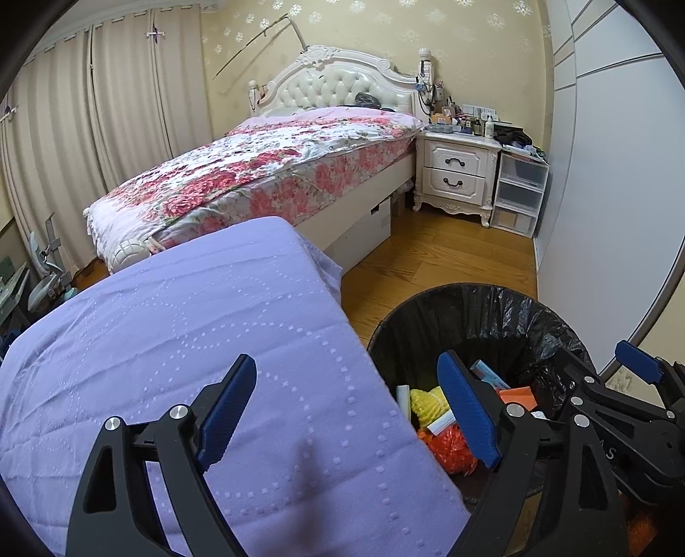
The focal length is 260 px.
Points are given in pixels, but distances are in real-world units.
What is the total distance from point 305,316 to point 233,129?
8.187 ft

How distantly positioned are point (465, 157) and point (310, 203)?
1.099 m

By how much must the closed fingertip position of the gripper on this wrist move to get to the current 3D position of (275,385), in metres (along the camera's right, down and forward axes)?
(-0.045, 0.029, 0.028)

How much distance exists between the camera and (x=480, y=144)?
1237mm

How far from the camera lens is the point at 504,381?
11.80 inches

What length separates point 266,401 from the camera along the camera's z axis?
150mm

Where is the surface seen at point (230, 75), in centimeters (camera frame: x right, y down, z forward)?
(-135.5, -248.7, 209.3)

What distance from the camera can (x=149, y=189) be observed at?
0.723m

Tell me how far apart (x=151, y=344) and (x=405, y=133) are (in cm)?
147.0

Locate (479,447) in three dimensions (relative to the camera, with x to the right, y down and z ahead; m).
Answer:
(0.044, 0.052, 0.067)

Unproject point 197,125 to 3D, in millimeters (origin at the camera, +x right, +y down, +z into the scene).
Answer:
(-1714, -1865, 2232)

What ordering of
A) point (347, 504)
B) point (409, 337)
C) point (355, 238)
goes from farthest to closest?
point (355, 238) → point (409, 337) → point (347, 504)

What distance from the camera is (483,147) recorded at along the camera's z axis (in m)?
1.239

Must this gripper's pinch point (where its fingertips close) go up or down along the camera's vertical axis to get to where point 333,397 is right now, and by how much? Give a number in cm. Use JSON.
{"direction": "down", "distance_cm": 3.1}

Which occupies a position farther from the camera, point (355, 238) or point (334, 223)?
point (355, 238)

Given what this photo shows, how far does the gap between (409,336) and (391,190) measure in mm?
1257

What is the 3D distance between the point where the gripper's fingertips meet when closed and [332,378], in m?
0.038

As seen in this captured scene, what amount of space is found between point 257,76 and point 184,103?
0.868 metres

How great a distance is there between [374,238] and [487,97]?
55.04 inches

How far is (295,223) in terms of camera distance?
2.661ft

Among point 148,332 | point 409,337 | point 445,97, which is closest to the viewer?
point 148,332

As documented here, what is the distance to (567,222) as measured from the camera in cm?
75.8

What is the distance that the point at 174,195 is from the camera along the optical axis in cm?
52.1

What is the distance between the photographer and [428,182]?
1.565m

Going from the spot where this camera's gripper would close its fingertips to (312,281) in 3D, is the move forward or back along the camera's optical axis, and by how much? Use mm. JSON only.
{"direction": "forward", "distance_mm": 108}

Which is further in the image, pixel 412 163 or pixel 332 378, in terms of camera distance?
pixel 412 163

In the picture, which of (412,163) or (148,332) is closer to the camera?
(148,332)
